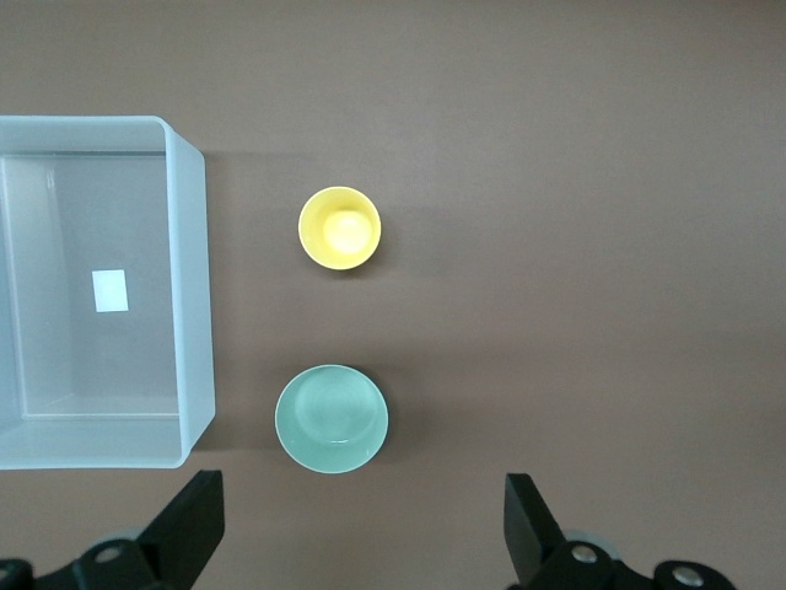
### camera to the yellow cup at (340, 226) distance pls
53.1 cm

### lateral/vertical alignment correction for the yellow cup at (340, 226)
left: 5.3 cm; up: 11.1 cm

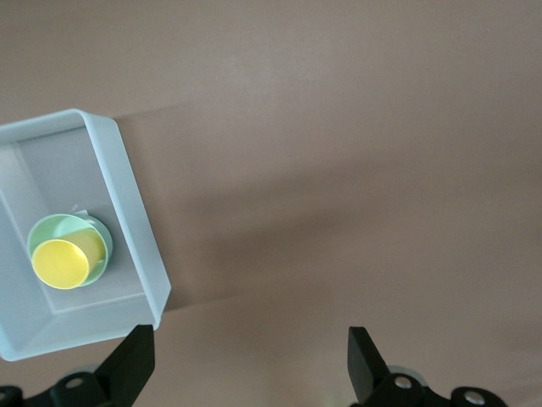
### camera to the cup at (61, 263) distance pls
47.0 cm

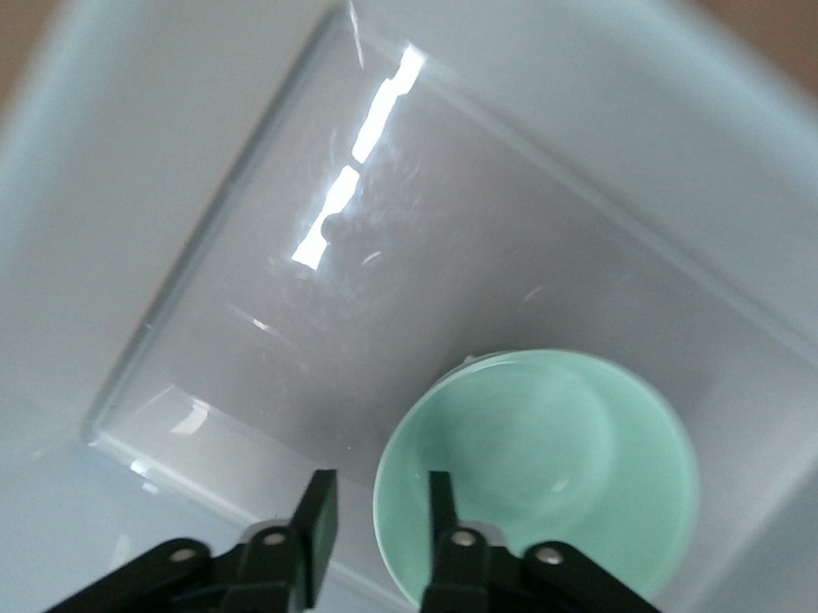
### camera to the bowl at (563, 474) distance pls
22.8 cm

